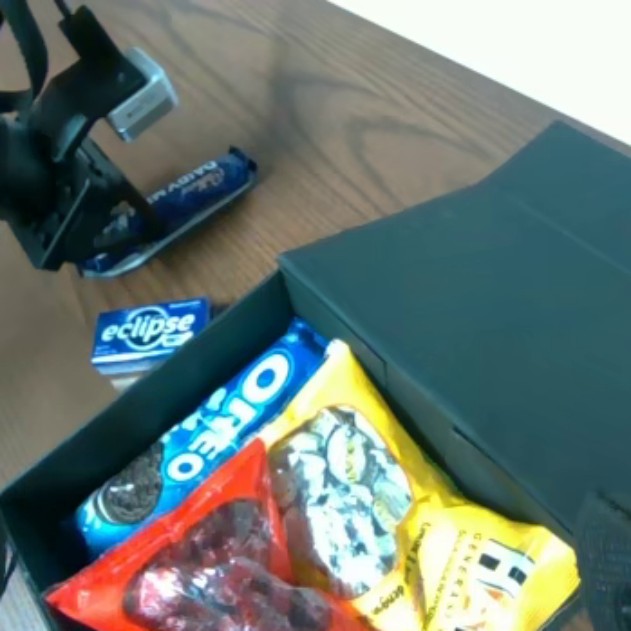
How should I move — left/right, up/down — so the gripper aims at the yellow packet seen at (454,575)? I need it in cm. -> right: 6.9, down: 12.1
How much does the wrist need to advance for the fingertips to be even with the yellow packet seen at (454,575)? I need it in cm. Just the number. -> 10.1
